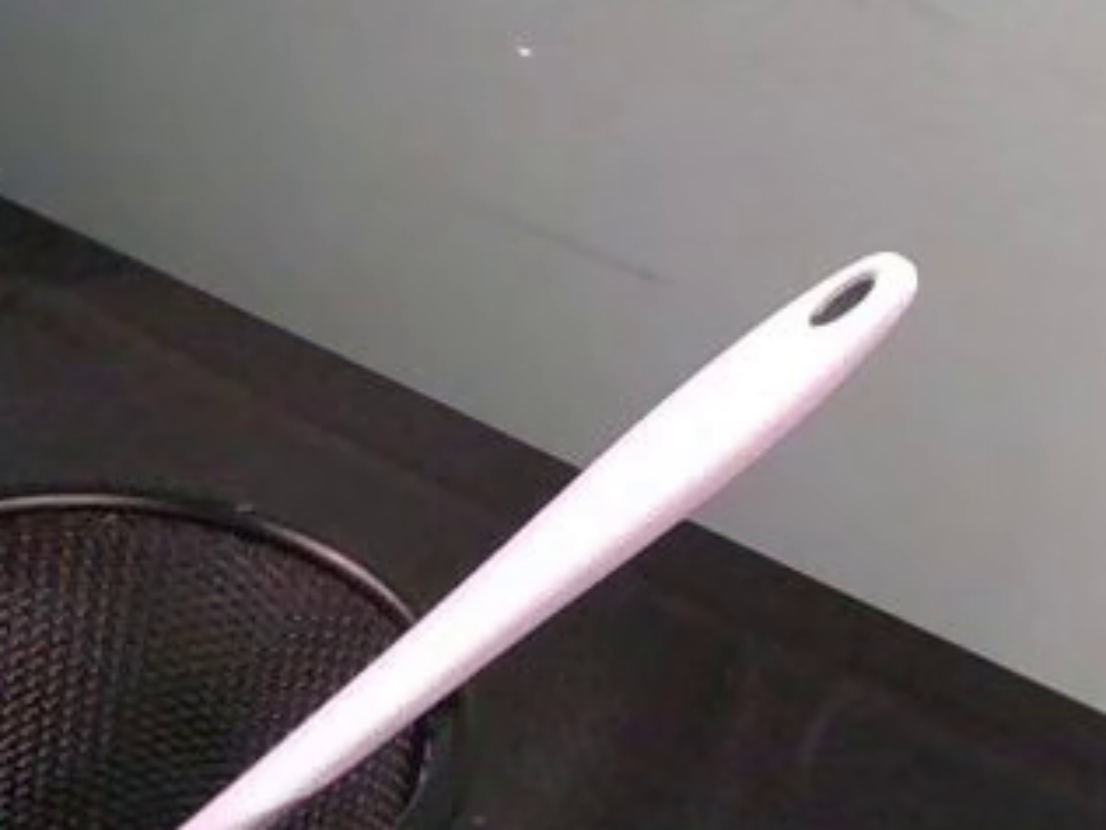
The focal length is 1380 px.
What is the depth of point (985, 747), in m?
0.395
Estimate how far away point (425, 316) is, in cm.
80.7
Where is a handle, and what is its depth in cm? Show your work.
Location: (712, 429)
Edges: (512, 540), (566, 604)
Apparent size = √((566 − 512)² + (604 − 540)²) = 84 px
Real size ≈ 1.2 cm
Depth = focal length × real size ÷ apparent size = 1380 × 1.2 ÷ 84 = 19.7 cm
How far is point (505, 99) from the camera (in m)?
0.743
